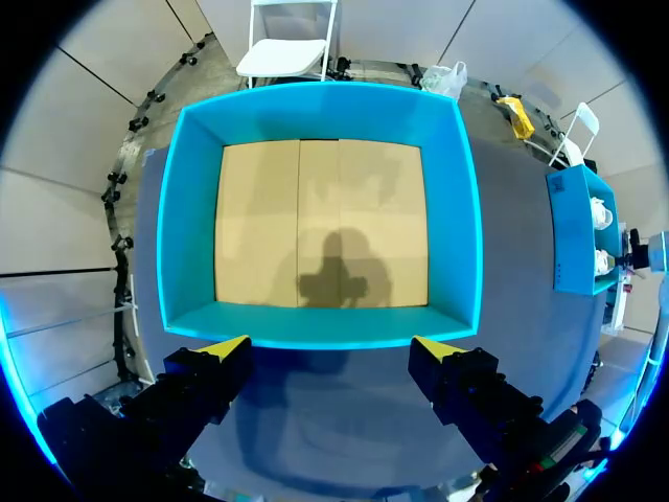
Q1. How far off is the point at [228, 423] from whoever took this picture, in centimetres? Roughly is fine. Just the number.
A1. 34

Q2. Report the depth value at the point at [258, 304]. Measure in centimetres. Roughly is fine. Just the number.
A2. 34

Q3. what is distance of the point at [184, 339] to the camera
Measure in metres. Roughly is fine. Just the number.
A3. 0.34

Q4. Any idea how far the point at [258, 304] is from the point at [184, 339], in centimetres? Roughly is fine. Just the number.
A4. 19

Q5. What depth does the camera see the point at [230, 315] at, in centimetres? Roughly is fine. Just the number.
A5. 27

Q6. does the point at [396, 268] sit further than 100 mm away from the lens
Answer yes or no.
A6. Yes.

